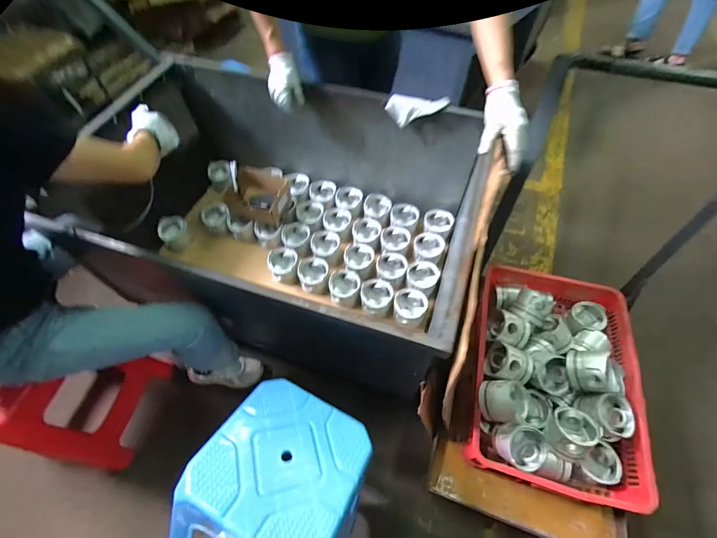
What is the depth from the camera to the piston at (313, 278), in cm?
119.7
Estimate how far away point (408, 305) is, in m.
1.08
